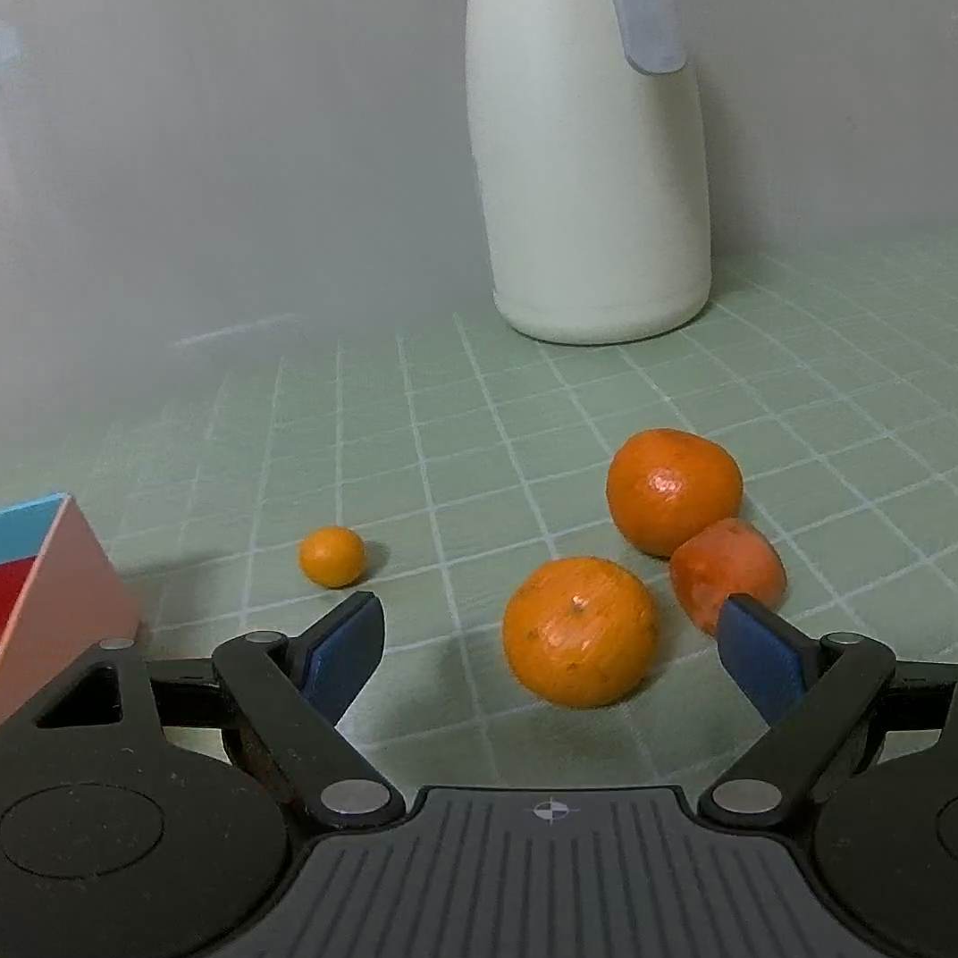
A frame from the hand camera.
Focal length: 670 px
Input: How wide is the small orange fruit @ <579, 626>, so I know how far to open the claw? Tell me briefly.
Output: Best guess: 3.8 cm.
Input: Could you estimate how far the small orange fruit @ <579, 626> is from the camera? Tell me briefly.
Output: 15.4 cm.
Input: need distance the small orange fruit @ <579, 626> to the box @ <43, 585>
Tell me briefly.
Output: About 15.4 cm, straight-line.
